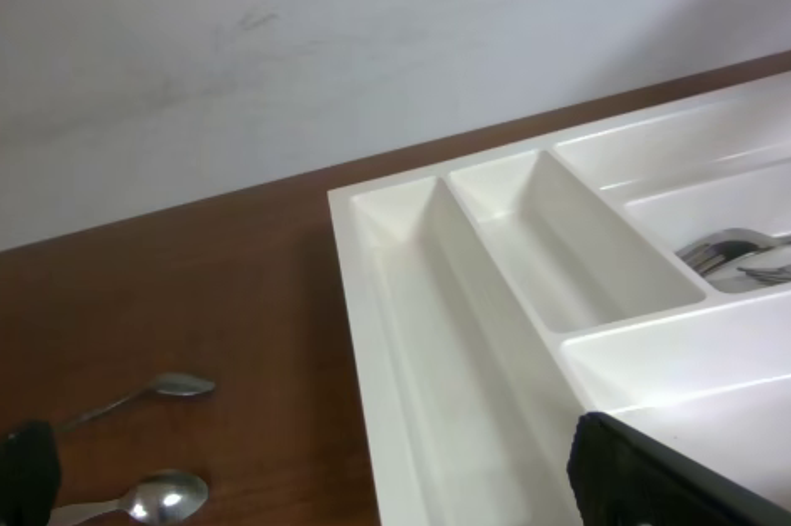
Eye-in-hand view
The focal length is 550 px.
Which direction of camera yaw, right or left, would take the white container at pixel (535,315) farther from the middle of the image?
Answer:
left
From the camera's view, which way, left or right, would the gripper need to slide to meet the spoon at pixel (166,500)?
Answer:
left
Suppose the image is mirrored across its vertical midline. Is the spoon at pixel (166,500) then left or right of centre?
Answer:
right
